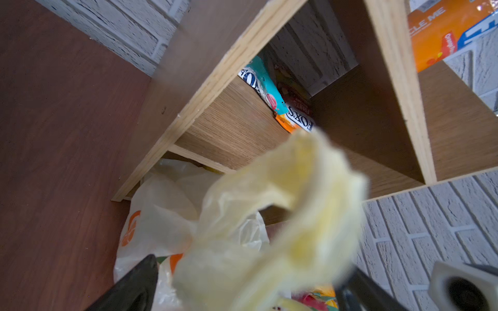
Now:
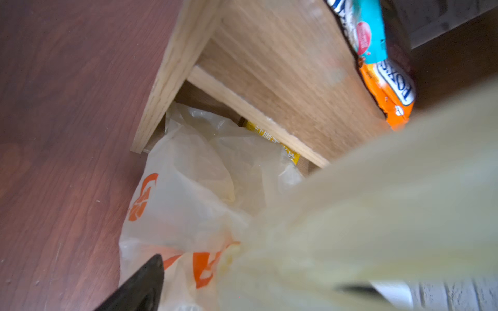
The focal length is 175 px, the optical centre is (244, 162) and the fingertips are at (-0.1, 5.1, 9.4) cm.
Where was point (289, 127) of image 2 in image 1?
[230, 165]
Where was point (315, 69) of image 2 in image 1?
[243, 126]
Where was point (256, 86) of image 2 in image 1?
[207, 146]
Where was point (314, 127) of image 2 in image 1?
[247, 162]
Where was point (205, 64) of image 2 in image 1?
[178, 142]
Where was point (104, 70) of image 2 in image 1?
[83, 139]
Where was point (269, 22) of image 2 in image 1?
[211, 107]
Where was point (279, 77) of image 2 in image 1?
[220, 137]
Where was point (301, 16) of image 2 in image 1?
[229, 96]
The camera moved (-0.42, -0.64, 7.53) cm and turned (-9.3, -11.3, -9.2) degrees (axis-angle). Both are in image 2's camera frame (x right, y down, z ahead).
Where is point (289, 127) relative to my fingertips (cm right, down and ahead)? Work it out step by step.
Same point in image 1: (230, 165)
Lens distortion: small
Corrected for the turn = (230, 165) rotated by (9.3, 11.3, 9.2) degrees = (267, 137)
Disparity in x = 267 - 289 = -22 px
Pixels from centre = 267 - 244 = 23 px
Depth = (focal length · move right - pixels from centre · move ahead) / disparity = (175 · (-0.42) - 23 · 7.53) / (-22) = (-73.5 - 173.19) / (-22) = -246.69 / (-22) = 11.2 cm
Right of the camera ≈ 2.8 cm
Down from the camera ≈ -2.1 cm
From the fingertips = (right, down, depth) - fingertips = (2.8, -2.1, 11.2) - (-0.1, 5.1, 9.4) = (2.9, -7.2, 1.8) cm
Would closing now pinch that exact spot? no
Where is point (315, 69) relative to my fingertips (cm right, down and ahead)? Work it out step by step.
Same point in image 1: (243, 126)
Lens distortion: small
Corrected for the turn = (243, 126) rotated by (9.3, 11.3, 9.2) degrees = (287, 97)
Disparity in x = 287 - 315 = -28 px
Pixels from centre = 287 - 244 = 43 px
Depth = (focal length · move right - pixels from centre · move ahead) / disparity = (175 · (-0.42) - 43 · 7.53) / (-28) = (-73.5 - 323.79) / (-28) = -397.29 / (-28) = 14.2 cm
Right of the camera ≈ 5.8 cm
Down from the camera ≈ -7.1 cm
From the fingertips = (right, down, depth) - fingertips = (5.8, -7.1, 14.2) - (-0.1, 5.1, 9.4) = (5.9, -12.2, 4.8) cm
Would closing now pinch that exact spot? no
